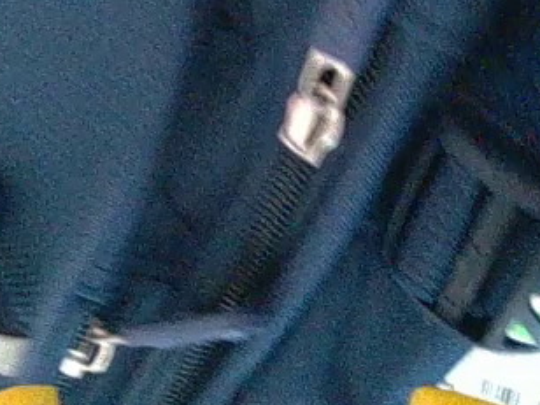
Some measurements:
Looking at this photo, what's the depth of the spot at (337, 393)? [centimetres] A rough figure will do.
around 15 cm
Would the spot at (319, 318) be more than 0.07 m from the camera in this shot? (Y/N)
Y
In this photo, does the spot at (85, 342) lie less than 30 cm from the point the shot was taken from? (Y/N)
Y
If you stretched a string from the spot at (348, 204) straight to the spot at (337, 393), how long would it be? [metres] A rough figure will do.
around 0.04 m
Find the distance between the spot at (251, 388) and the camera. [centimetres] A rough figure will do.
around 15 cm
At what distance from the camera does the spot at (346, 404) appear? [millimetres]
around 145 mm
